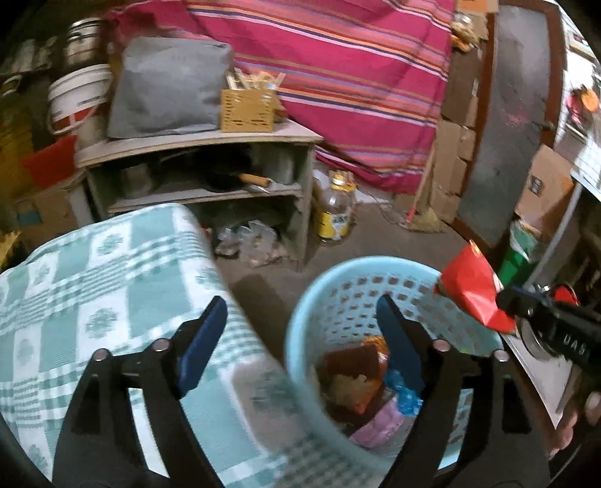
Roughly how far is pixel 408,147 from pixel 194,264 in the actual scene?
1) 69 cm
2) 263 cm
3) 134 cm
3) 134 cm

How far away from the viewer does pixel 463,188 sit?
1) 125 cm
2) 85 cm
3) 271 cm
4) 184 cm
1) 125 cm

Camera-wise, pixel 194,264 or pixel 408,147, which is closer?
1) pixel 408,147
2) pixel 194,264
2) pixel 194,264

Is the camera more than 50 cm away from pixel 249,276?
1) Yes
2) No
1) Yes

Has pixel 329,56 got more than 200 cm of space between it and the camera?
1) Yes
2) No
2) No

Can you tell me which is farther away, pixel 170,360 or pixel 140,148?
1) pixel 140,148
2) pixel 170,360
1) pixel 140,148

